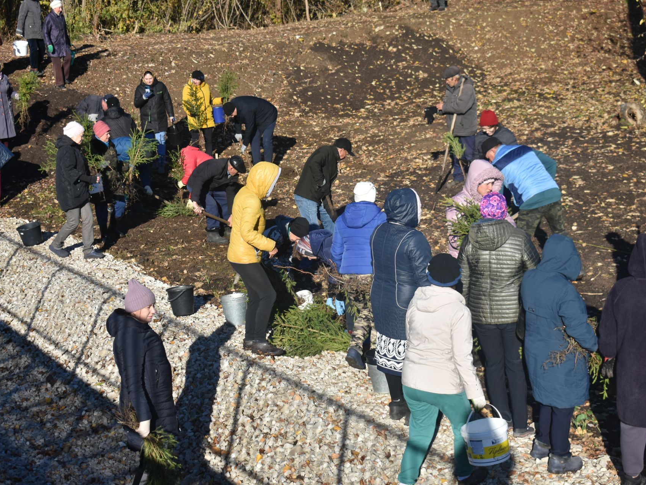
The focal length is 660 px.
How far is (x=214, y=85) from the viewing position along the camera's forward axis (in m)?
15.4

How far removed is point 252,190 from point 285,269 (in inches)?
63.7

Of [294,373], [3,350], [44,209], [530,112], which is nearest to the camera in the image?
[294,373]

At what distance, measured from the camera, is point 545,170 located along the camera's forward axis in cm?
702

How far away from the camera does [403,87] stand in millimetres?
15698

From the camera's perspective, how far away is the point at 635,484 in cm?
435

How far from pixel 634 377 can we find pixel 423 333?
4.49ft

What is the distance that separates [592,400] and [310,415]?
234cm

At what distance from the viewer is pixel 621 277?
25.1 feet

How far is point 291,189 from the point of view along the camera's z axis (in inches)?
439

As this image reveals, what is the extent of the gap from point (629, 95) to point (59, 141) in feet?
37.3

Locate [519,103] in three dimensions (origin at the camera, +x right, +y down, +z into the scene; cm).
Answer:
(414, -294, 1397)

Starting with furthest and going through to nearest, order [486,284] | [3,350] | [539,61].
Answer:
[539,61]
[3,350]
[486,284]

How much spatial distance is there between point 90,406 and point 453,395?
152 inches

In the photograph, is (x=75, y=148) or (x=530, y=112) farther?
(x=530, y=112)

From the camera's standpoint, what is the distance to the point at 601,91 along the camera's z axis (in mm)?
14233

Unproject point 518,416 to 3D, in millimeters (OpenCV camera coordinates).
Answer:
(1452, 1291, 4911)

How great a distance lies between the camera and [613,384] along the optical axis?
534 centimetres

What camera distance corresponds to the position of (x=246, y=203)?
5829 millimetres

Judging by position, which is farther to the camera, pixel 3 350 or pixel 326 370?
pixel 3 350

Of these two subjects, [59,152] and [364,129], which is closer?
[59,152]

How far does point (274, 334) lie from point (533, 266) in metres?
2.82

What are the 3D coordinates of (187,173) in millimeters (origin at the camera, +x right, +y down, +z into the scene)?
(-1949, -990, 9461)
